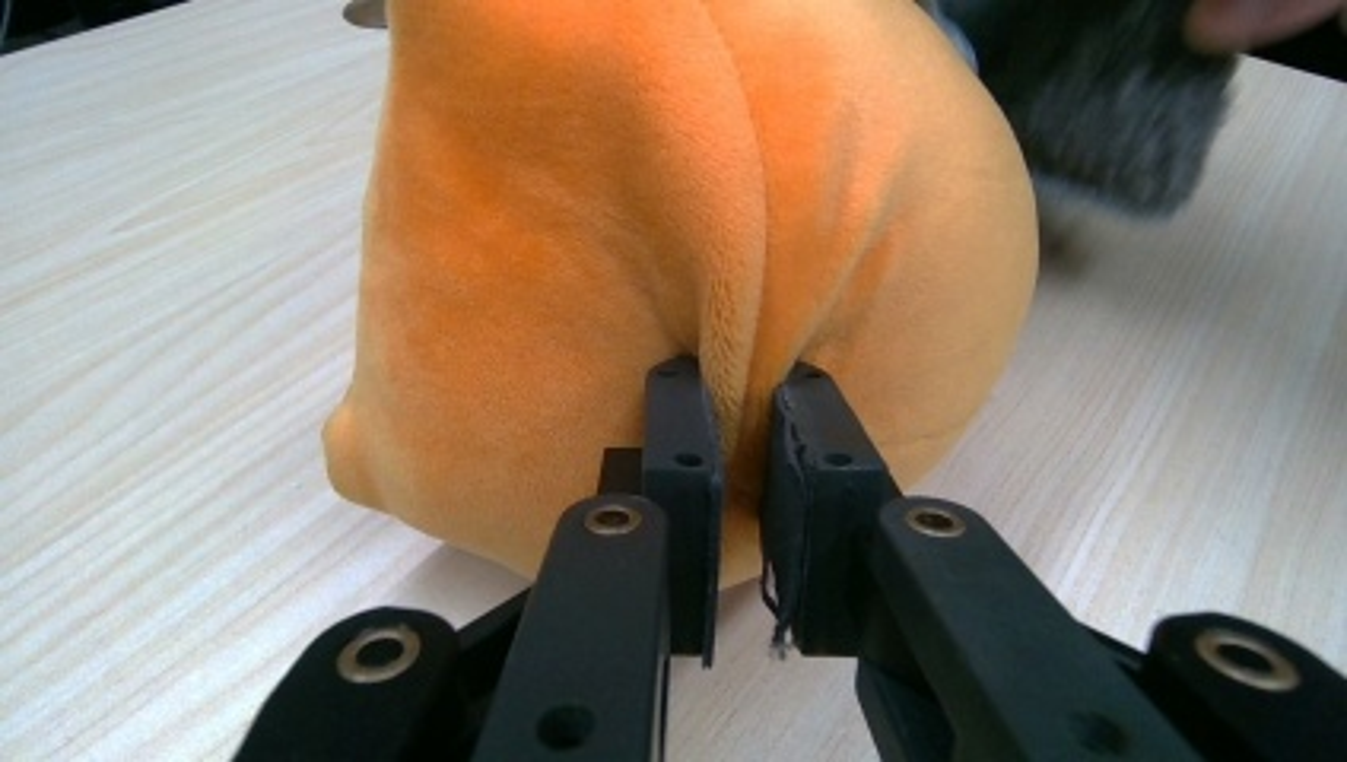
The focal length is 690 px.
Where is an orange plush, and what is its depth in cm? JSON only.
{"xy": [700, 204], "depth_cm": 8.9}
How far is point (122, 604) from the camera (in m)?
0.150
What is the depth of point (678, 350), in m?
0.101
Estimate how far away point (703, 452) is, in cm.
8.1
